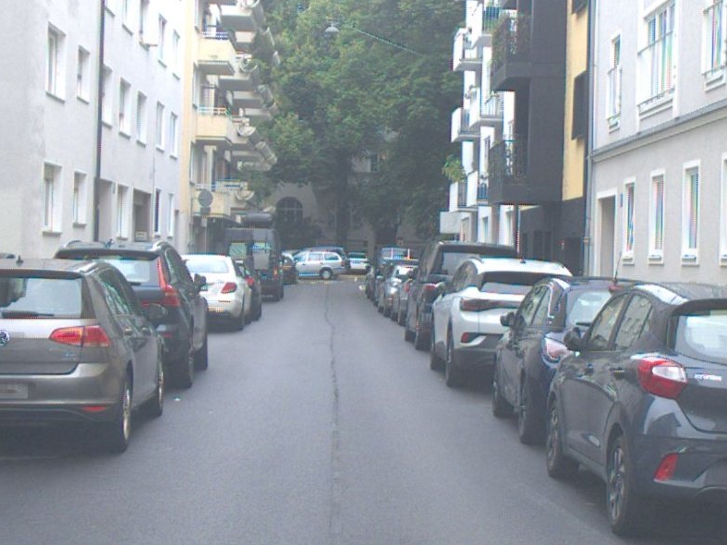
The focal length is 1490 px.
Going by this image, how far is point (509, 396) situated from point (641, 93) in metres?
13.6

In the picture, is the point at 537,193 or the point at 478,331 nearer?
the point at 478,331

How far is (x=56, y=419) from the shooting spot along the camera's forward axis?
37.0ft

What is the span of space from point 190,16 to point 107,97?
16869mm

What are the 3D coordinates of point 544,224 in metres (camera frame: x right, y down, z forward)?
(4.84, -1.22, 39.74)

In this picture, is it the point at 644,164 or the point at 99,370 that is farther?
the point at 644,164

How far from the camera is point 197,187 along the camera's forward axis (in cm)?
5968

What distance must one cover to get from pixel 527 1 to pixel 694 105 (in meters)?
16.0

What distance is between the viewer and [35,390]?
11189mm

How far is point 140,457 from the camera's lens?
11533 mm

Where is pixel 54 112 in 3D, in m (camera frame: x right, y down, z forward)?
(-6.70, -3.31, 32.34)

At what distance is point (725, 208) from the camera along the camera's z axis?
2203cm

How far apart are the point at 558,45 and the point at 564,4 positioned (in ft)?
3.19

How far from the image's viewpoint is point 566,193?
1431 inches

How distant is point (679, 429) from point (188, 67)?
49.0 meters

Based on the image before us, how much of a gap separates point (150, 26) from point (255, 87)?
82.9 feet

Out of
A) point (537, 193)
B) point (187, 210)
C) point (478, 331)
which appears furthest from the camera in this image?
point (187, 210)

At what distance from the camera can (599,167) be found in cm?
3239

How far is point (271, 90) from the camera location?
253 feet

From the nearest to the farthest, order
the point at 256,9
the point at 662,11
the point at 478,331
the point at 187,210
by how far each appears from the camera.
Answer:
1. the point at 478,331
2. the point at 662,11
3. the point at 187,210
4. the point at 256,9

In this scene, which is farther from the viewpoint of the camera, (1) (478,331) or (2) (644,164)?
(2) (644,164)

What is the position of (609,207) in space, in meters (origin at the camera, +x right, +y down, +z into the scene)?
(5.27, -1.33, 31.96)

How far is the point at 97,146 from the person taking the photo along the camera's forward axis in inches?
1483
